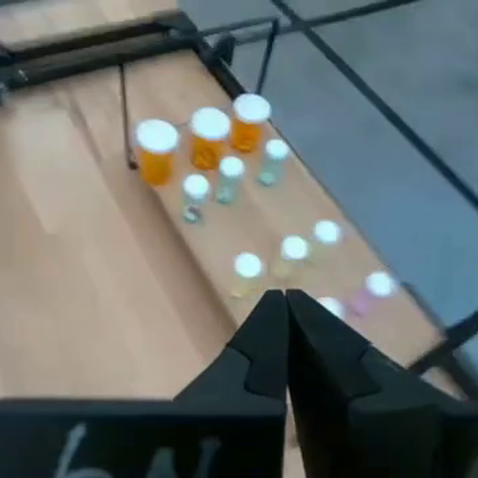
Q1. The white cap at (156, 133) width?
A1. 0.047 metres

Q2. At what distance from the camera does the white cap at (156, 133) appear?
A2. 0.482 metres

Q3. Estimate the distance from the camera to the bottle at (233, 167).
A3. 0.481 metres

